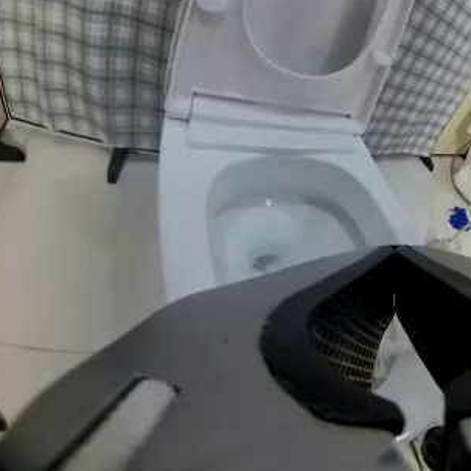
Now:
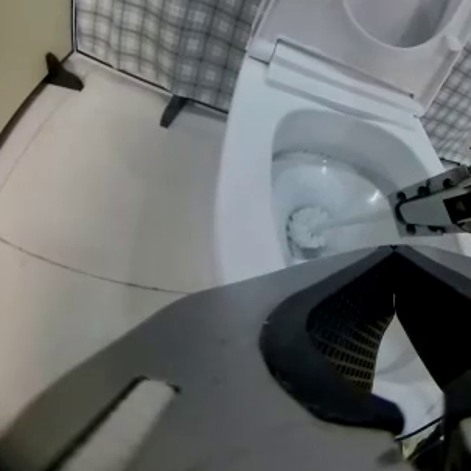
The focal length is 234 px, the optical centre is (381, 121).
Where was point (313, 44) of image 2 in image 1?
[231, 89]
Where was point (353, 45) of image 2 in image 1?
[274, 82]
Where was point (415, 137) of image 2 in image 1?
[357, 160]
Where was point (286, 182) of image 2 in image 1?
[235, 232]
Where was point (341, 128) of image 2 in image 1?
[278, 168]
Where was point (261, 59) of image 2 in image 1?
[180, 118]
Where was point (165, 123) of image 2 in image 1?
[112, 178]
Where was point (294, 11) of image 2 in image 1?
[203, 61]
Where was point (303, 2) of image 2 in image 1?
[210, 49]
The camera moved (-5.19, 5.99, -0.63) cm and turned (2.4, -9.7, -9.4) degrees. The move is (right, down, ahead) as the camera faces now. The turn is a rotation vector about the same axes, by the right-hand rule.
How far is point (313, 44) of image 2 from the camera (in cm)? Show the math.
Same point in image 1: (231, 89)
Lens distortion: too large to triangulate
Estimated depth ≈ 37.1 cm
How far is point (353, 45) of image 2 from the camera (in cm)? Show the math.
Same point in image 1: (274, 82)
Lens distortion: too large to triangulate
Estimated depth ≈ 39.1 cm
